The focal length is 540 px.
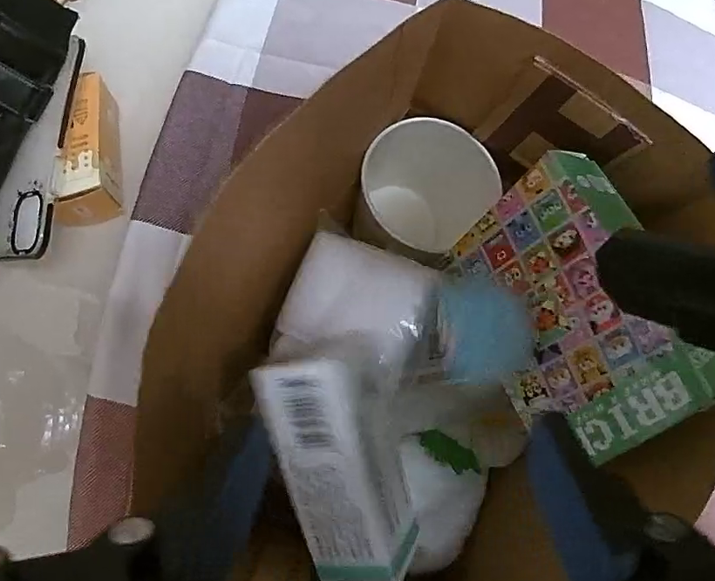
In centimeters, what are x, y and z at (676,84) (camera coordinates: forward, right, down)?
(38.6, 27.7, -18.3)

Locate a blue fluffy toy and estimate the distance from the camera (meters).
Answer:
(489, 332), 0.198 meters

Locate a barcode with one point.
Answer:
(307, 412)

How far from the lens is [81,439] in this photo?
28.6 centimetres

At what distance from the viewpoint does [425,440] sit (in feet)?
0.856

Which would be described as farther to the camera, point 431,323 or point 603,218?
point 431,323

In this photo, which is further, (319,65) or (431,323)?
(319,65)

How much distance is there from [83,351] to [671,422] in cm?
31.3

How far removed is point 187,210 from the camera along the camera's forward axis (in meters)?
0.317

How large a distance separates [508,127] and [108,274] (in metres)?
0.247

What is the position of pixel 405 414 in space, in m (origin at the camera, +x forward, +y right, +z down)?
(0.247, 0.022, 0.058)

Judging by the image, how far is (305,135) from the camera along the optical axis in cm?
18.2

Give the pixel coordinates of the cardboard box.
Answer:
(206, 330)

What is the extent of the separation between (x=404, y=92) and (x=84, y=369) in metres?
0.244

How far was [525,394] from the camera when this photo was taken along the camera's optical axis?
0.210m

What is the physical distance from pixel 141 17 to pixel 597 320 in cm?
37.3

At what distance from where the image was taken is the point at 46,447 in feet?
0.943

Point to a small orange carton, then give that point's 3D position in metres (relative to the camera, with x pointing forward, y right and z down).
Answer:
(92, 146), at (0.277, -0.155, -0.082)

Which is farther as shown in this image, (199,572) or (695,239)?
(695,239)

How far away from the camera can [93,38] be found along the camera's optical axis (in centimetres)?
34.1

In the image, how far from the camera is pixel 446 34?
205 mm
